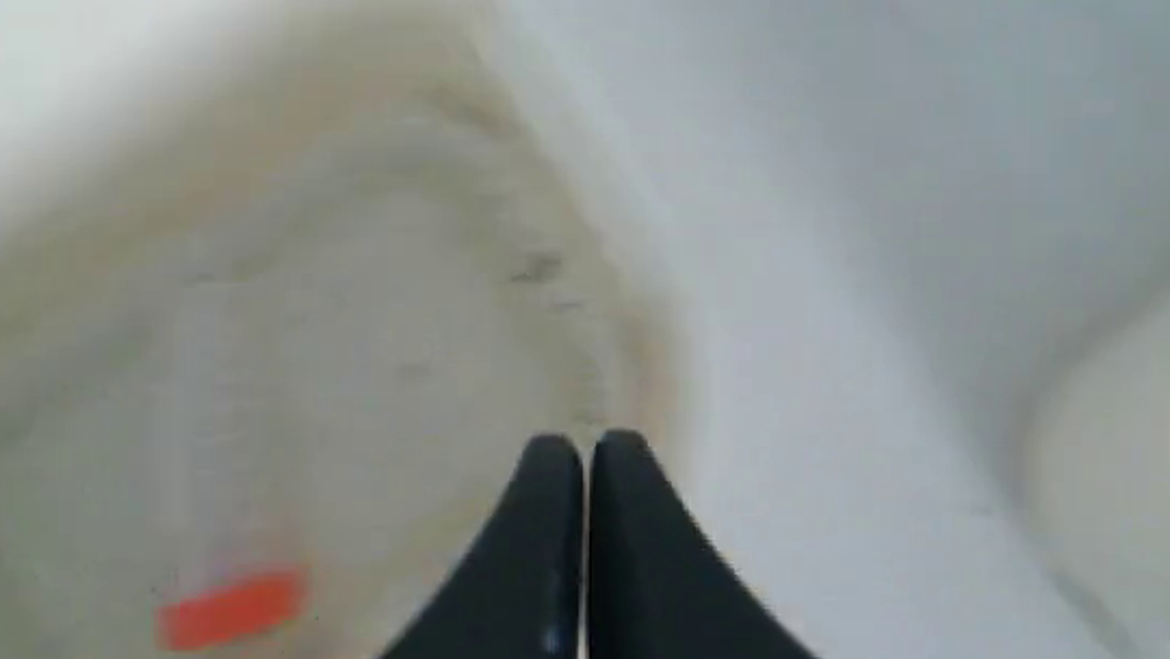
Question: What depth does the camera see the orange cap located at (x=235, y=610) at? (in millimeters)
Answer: Approximately 326 mm.

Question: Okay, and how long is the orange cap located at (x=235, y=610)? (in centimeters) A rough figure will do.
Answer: It measures roughly 4 cm.

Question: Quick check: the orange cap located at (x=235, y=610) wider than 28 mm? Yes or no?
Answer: no

